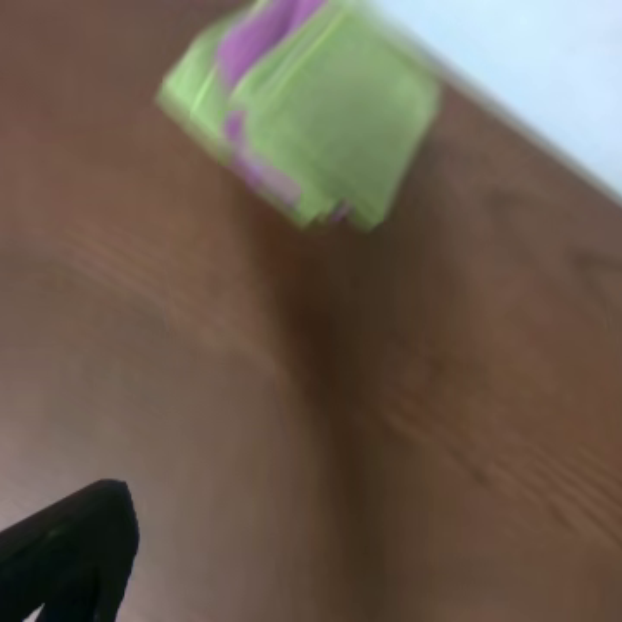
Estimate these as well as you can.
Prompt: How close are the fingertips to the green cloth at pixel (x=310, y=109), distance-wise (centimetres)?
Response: 36.1 centimeters

